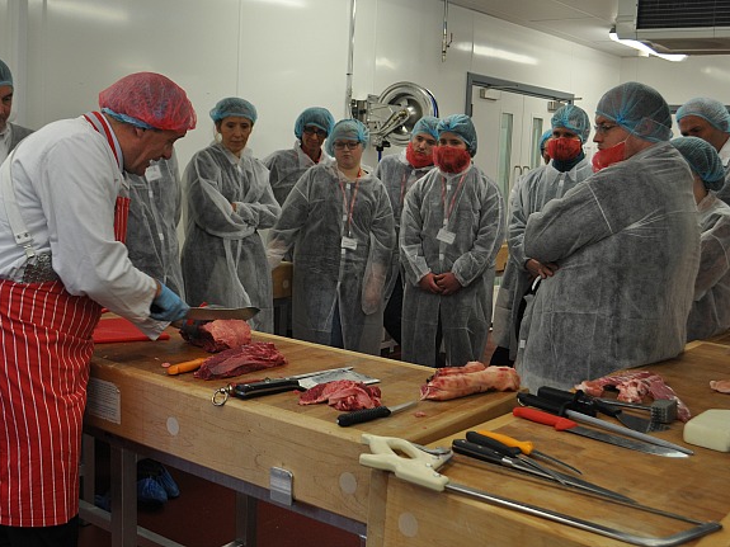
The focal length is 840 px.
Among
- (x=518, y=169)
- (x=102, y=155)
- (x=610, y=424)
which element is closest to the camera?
(x=610, y=424)

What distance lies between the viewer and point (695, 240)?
8.46 ft

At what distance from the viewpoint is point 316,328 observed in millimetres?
4890

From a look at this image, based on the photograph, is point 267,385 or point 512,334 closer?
point 267,385

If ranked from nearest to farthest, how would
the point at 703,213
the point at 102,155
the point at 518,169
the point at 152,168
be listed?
the point at 102,155, the point at 703,213, the point at 152,168, the point at 518,169

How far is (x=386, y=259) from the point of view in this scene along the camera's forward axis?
487 cm

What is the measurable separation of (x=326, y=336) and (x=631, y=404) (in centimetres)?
305

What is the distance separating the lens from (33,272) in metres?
2.11

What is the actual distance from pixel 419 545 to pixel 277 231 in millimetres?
3578

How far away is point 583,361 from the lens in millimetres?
2618

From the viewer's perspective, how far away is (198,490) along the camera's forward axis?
3771 millimetres

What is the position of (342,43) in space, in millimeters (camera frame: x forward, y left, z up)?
(6560, 178, 1797)

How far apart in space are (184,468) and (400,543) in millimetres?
864

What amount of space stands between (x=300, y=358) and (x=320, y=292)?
2.38 metres

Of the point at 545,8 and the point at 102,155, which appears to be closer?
the point at 102,155

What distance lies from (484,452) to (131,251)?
8.55 ft

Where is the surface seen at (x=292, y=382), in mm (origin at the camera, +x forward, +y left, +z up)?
(2108, 181, -274)

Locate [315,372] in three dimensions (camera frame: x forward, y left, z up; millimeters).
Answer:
(2297, 135, -271)

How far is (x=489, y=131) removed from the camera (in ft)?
28.0

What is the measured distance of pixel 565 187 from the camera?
16.0 ft

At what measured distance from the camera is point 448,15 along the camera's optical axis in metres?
7.75

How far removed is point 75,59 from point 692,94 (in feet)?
26.3
